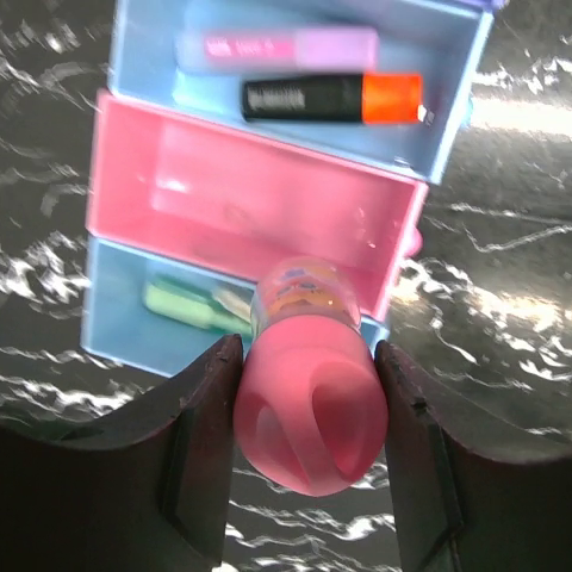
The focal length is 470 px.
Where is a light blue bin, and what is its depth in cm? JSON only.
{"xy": [433, 38], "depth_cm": 24.7}
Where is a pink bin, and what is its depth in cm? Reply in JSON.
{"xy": [216, 197], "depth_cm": 30.9}
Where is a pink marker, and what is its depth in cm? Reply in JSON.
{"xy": [340, 48], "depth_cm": 25.5}
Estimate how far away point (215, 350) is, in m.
0.13
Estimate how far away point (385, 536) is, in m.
0.38
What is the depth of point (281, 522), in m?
0.39
